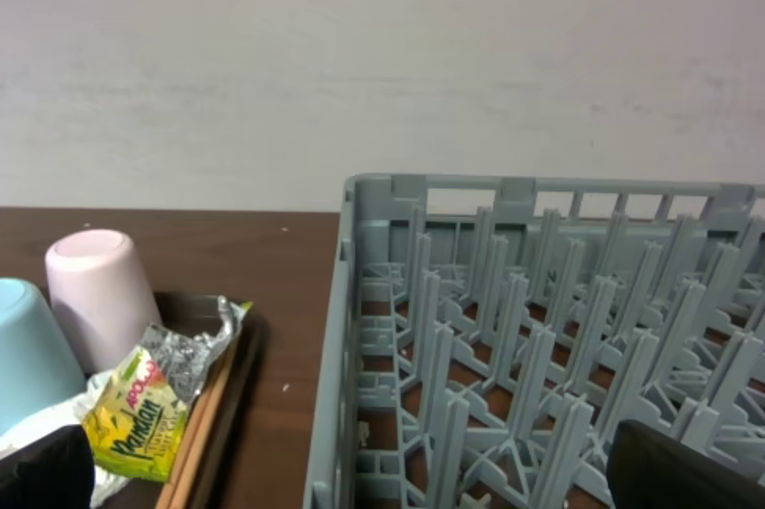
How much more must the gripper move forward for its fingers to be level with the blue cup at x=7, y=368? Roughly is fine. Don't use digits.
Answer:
six inches
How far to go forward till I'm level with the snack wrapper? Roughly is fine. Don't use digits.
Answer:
seven inches
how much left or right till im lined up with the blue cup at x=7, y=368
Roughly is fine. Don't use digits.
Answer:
left by eight inches
